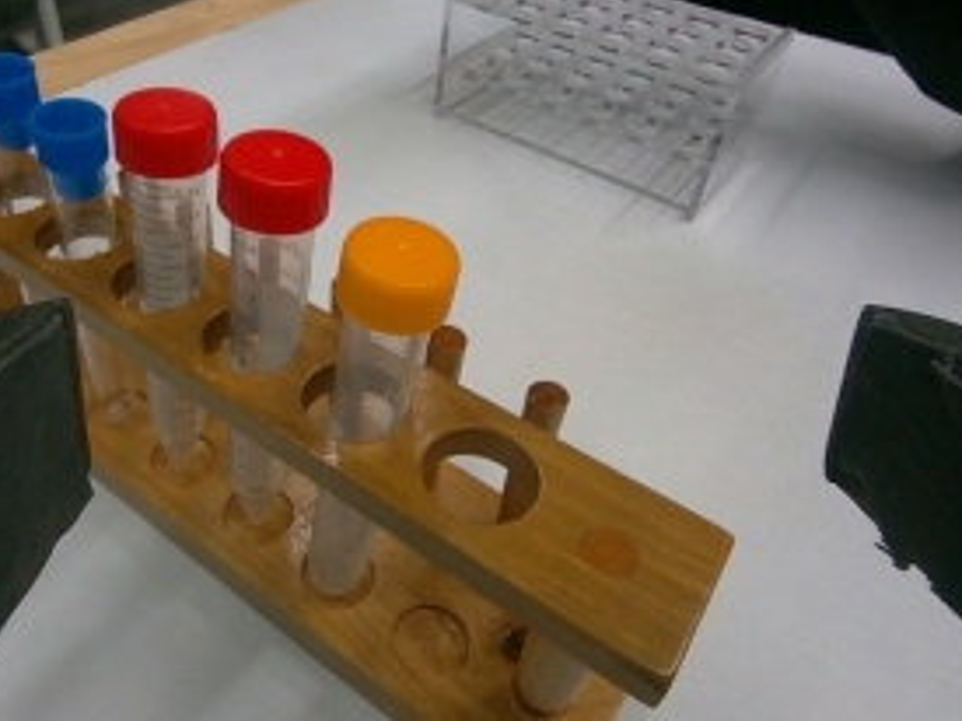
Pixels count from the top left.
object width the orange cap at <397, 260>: 20 millimeters.
